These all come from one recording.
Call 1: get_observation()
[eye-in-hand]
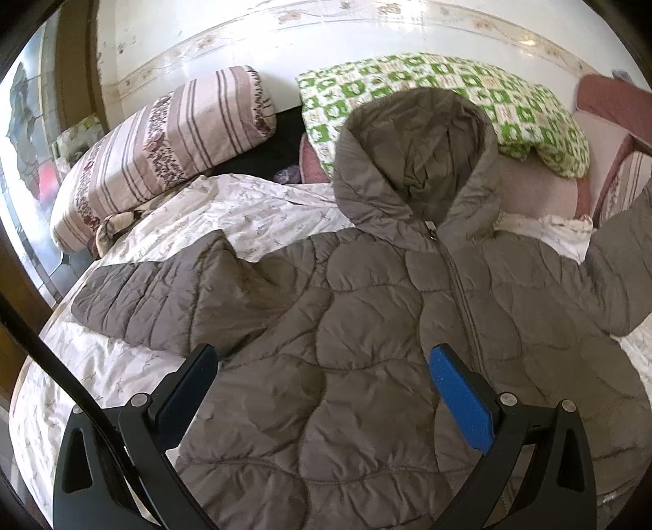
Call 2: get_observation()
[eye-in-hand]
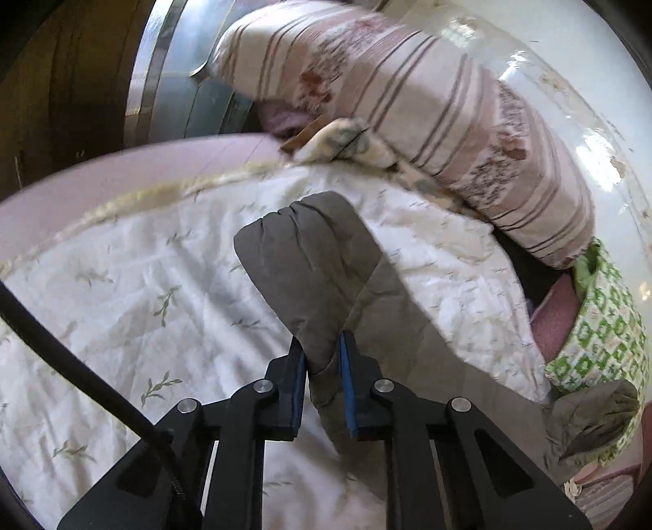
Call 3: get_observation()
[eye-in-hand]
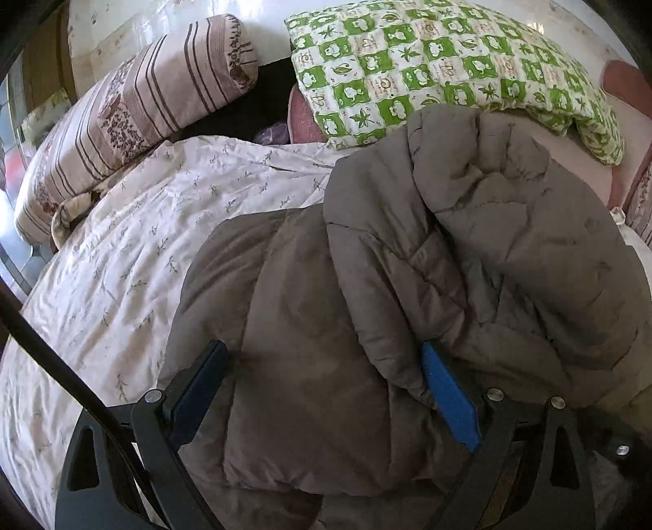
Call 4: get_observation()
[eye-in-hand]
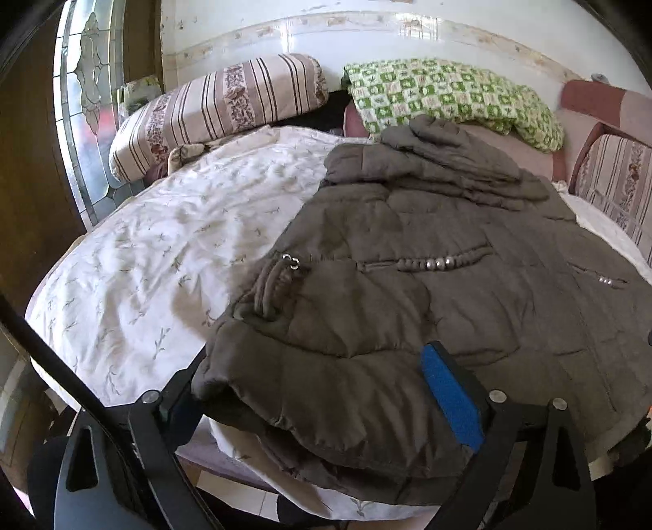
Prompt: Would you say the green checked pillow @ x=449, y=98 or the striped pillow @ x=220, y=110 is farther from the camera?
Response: striped pillow

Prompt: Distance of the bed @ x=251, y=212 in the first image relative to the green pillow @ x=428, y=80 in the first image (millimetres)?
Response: 435

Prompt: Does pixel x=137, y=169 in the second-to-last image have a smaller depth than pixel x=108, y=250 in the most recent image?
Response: No.

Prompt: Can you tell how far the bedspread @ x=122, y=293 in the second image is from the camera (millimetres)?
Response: 109

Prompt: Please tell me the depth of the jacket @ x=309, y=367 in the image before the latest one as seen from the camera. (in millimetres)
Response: 96

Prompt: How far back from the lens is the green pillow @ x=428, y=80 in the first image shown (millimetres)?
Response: 334

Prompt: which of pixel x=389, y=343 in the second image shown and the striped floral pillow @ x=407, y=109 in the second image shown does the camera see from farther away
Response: striped floral pillow @ x=407, y=109 in the second image shown

